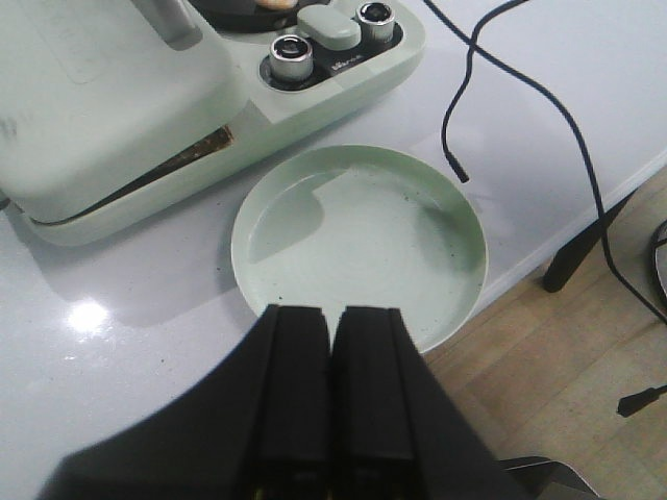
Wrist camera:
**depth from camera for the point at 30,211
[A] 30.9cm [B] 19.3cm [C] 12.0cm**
A

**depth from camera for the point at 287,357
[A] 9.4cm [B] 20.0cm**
A

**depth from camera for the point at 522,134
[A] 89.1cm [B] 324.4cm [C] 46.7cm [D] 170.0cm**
C

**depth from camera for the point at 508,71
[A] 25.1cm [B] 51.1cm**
B

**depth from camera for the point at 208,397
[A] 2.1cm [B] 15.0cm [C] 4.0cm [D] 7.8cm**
D

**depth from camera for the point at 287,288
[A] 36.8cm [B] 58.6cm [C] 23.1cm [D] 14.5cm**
A

